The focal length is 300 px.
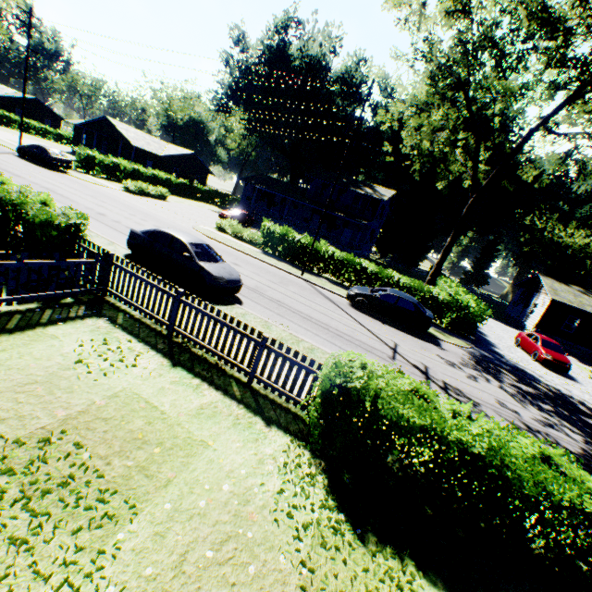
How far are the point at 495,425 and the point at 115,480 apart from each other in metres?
6.08

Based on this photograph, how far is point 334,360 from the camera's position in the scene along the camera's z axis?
18.4 feet

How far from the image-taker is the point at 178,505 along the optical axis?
3900 millimetres

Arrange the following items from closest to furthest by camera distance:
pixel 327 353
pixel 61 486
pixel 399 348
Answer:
pixel 61 486 < pixel 327 353 < pixel 399 348

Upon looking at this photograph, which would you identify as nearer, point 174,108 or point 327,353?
point 327,353

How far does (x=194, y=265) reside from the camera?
10727mm

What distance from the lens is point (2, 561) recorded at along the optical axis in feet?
9.43

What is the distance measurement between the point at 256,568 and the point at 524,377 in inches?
677

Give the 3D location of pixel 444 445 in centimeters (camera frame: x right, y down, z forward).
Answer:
(238, 240, 475)

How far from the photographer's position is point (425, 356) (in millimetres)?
13234

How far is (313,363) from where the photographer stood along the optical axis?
627cm

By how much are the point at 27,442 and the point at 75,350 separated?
2.25 m

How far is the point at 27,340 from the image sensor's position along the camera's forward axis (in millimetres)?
5734

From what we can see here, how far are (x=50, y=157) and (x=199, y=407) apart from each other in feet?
103

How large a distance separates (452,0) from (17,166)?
29811mm

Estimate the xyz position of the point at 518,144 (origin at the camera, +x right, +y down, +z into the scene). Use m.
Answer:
(13.19, -8.97, 17.55)

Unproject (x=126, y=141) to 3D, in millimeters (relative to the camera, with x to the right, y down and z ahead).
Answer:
(-22418, -20463, 39094)

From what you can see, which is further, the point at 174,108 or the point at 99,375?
the point at 174,108

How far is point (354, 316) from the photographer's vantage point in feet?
50.2

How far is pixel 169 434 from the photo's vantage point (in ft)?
16.0

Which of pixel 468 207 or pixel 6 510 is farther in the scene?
pixel 468 207

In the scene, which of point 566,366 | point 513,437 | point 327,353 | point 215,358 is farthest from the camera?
point 566,366

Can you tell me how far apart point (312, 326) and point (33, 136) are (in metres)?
71.0
